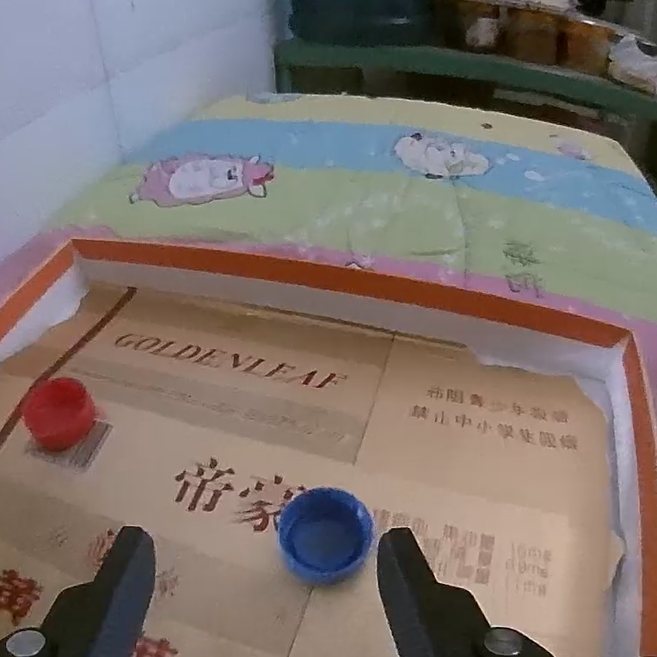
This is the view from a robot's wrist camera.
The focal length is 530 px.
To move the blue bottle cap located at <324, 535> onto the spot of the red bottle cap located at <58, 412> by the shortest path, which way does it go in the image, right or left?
Left.
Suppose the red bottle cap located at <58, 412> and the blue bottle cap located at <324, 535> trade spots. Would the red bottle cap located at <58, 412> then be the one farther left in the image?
No.
